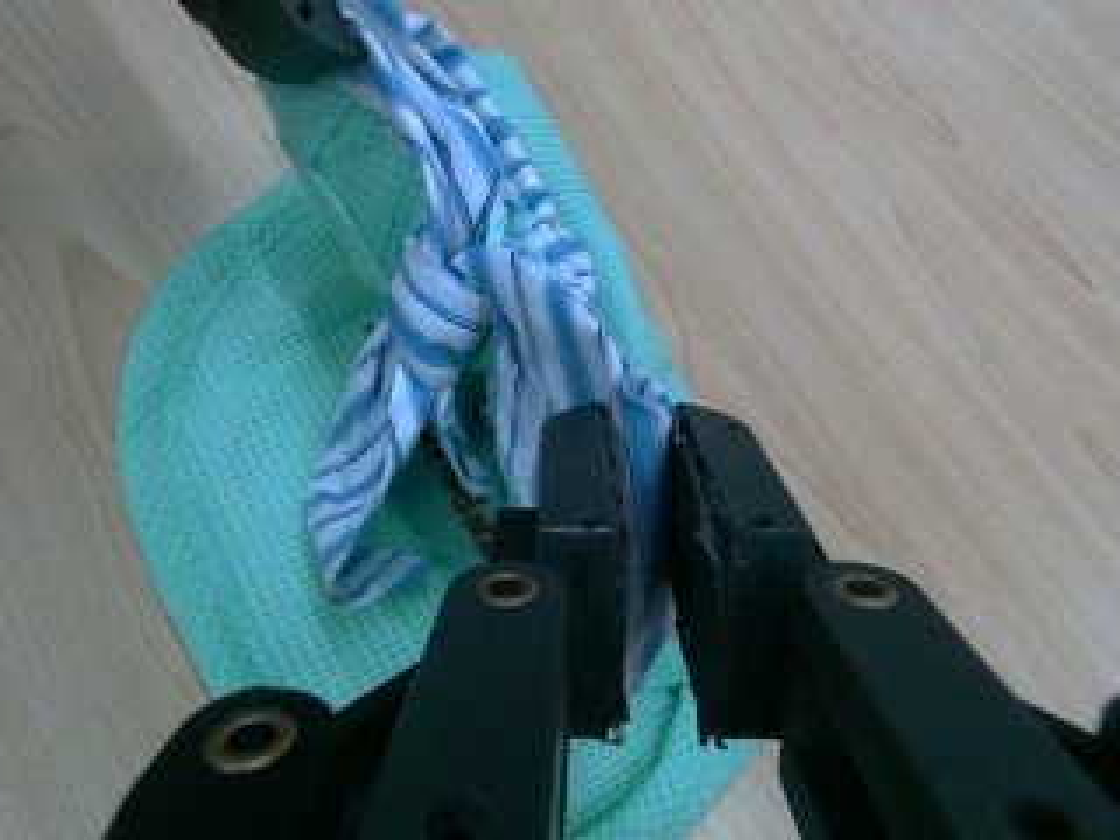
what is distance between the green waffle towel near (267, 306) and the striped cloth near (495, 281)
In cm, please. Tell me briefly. From the green waffle towel near (267, 306) to the striped cloth near (495, 281) it is 11 centimeters.
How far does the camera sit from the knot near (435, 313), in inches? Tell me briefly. From the viewpoint of this photo, the knot near (435, 313) is 4 inches away.
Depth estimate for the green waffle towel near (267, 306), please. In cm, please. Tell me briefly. The depth of the green waffle towel near (267, 306) is 19 centimeters.
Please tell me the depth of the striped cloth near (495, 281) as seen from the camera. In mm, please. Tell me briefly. In this image, the depth of the striped cloth near (495, 281) is roughly 101 millimeters.
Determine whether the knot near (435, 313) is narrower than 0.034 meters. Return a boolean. true
